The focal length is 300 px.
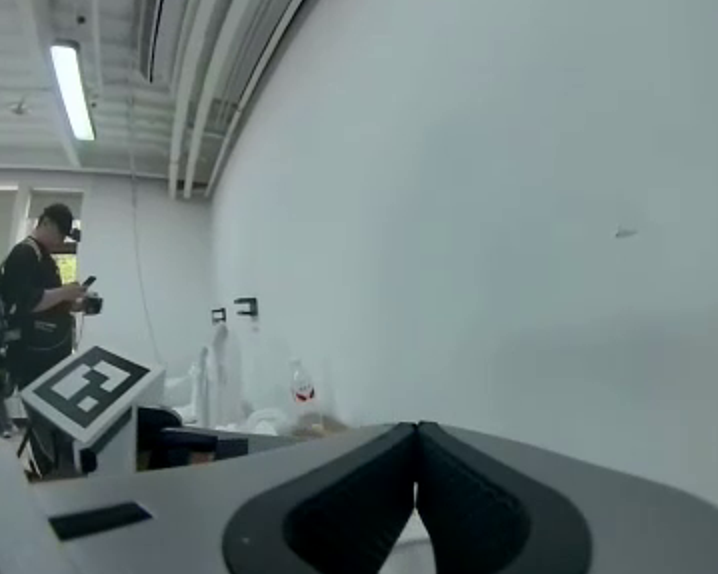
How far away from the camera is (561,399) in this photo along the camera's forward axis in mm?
360

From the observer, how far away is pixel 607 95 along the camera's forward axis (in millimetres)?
281

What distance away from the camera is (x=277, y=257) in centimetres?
134.9

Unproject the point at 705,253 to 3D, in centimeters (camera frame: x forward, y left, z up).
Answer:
(20.1, -38.2, 3.7)

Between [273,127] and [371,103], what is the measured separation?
0.916 metres

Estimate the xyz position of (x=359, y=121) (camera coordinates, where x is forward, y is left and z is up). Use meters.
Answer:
(0.817, 0.014, 0.481)

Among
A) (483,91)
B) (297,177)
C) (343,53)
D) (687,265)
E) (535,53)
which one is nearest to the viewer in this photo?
(687,265)

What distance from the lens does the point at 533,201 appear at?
15.63 inches

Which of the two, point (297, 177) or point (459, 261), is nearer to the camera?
point (459, 261)

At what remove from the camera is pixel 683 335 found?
22.4 centimetres

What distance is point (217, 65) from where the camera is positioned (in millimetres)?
1526

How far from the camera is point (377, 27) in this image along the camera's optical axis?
74.3cm

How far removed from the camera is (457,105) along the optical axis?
1.699 feet

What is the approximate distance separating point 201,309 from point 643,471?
3.950 m

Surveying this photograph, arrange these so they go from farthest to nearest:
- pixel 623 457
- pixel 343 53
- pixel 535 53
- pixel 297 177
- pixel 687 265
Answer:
pixel 297 177
pixel 343 53
pixel 535 53
pixel 623 457
pixel 687 265

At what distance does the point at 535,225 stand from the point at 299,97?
123.1 cm

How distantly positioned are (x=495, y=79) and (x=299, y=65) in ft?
3.852

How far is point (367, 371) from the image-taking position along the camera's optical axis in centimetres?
79.0

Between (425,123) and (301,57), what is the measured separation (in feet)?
3.499

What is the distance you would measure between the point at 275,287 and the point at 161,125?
2.382 meters

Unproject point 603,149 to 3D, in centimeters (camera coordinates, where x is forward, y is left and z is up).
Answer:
(29.9, -32.0, 19.0)

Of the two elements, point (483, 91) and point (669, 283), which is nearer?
point (669, 283)

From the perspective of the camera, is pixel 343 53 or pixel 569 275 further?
pixel 343 53
